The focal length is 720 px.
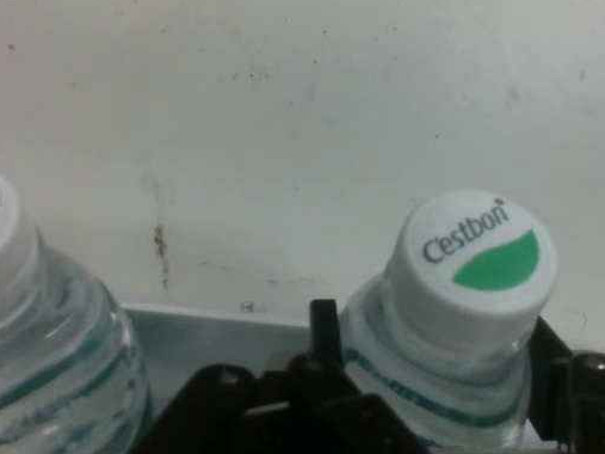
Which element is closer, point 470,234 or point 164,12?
point 470,234

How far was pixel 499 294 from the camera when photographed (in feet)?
0.47

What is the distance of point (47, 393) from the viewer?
0.18 m

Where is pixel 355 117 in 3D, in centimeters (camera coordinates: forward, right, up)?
(43.5, 3.2, 6.6)

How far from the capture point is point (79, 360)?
0.18 meters

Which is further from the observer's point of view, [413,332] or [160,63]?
[160,63]

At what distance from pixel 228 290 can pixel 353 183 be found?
9.7 centimetres

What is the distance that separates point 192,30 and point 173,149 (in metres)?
0.11

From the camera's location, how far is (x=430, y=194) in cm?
40.2

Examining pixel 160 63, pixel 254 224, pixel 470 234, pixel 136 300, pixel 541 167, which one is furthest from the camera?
pixel 160 63

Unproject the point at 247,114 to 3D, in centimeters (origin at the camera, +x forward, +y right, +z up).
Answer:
(43.3, -3.3, 6.8)

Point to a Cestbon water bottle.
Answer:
(463,321)

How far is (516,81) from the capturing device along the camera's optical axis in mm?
460

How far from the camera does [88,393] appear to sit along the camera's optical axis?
7.34 inches

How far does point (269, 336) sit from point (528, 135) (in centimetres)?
24.2

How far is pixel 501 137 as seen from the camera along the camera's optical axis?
0.43m

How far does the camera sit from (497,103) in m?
0.45

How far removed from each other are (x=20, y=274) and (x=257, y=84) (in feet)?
1.03
